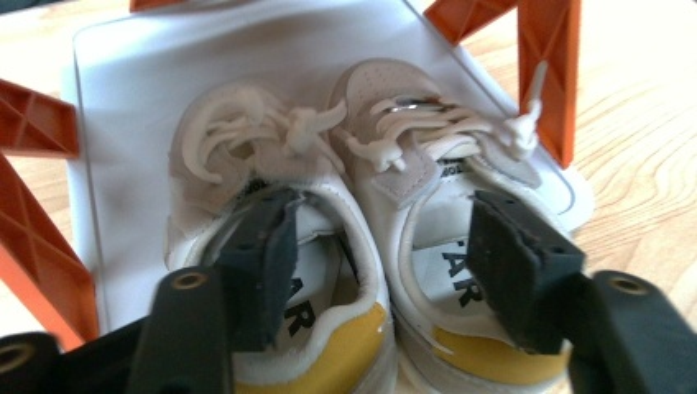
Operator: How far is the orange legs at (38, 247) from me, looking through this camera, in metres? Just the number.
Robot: 0.125
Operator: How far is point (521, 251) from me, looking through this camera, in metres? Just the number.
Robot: 0.075
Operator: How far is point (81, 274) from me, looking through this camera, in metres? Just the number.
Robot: 0.147
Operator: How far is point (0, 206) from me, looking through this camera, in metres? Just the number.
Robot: 0.116
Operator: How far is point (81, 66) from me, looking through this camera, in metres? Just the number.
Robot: 0.220
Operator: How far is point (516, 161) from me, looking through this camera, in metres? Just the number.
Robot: 0.122
